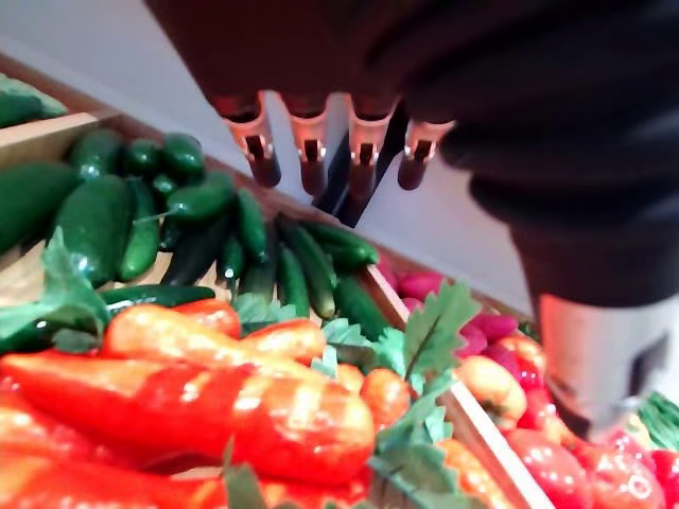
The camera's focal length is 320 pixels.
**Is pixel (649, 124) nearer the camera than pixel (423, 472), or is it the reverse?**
pixel (649, 124)

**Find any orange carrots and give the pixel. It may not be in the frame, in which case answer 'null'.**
(266, 407)

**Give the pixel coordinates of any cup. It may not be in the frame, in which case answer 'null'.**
null

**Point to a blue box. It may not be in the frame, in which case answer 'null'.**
null

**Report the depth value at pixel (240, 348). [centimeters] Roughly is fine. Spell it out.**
twelve centimetres

